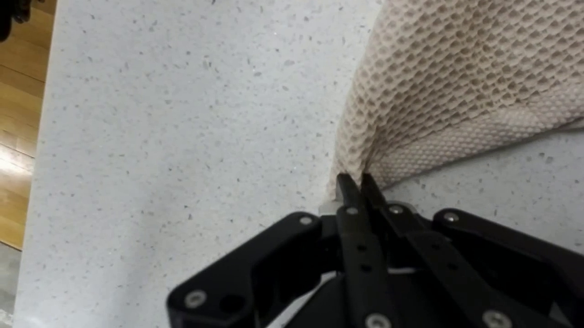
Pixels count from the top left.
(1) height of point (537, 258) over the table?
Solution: Approx. 77 millimeters
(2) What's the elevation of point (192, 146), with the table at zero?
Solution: Approx. 0 millimeters
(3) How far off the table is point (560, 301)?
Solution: Approx. 85 millimeters
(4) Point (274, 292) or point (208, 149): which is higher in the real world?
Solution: Point (274, 292)
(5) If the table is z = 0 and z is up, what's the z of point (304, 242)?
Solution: Approx. 75 millimeters
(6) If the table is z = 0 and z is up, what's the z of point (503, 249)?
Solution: Approx. 72 millimeters
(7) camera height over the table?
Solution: Approx. 178 millimeters
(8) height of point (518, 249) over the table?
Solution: Approx. 73 millimeters
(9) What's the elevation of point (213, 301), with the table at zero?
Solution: Approx. 108 millimeters
